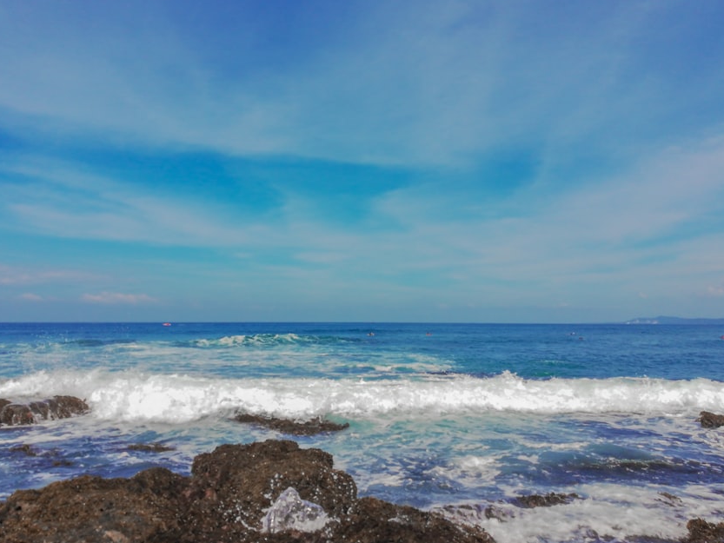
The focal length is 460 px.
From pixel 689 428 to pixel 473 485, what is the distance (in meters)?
8.57

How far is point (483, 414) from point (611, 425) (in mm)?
3414

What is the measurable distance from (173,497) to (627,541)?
19.3 ft

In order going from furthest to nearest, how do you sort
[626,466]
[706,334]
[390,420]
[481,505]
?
[706,334], [390,420], [626,466], [481,505]

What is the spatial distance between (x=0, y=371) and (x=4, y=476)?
1813cm

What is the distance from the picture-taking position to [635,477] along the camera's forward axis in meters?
8.75

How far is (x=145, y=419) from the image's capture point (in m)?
13.1

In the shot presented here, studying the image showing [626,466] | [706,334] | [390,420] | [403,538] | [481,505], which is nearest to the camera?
[403,538]

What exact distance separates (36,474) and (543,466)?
369 inches

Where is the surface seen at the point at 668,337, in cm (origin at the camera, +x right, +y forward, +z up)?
(4144, 6457, -899)

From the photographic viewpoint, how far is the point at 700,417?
14.0m

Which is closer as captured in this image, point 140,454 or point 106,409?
point 140,454

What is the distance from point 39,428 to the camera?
38.2ft

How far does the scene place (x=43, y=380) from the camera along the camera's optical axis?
1733 centimetres

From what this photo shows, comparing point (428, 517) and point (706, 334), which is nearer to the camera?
point (428, 517)

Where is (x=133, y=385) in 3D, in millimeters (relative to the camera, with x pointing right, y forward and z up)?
(-7446, 14922, -3720)

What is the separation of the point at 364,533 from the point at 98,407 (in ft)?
37.3

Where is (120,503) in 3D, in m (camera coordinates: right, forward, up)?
(-2.89, 5.52, -2.78)

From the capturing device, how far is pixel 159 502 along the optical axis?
5804 mm

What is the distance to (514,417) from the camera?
14.1 m

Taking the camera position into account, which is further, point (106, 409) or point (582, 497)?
point (106, 409)

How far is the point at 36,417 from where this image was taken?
12.3 m

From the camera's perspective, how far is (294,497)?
19.7 feet
